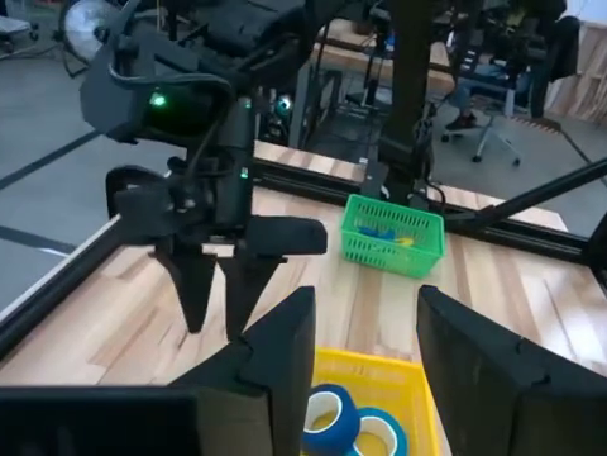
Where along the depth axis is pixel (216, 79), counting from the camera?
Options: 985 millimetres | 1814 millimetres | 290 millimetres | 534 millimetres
290 millimetres

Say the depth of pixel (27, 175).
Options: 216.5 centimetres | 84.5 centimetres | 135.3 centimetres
216.5 centimetres

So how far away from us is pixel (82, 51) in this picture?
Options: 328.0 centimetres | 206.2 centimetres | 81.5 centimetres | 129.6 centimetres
328.0 centimetres

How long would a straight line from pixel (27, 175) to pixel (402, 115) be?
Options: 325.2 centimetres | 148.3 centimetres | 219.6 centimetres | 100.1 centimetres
219.6 centimetres

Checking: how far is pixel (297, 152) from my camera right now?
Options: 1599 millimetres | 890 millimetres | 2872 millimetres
890 millimetres

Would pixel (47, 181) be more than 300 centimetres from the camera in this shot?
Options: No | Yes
No

